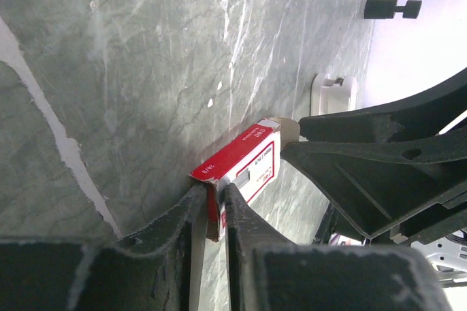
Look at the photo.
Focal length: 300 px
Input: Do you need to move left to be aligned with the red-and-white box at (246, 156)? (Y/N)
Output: N
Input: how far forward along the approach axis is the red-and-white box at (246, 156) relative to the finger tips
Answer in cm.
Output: 1.6 cm
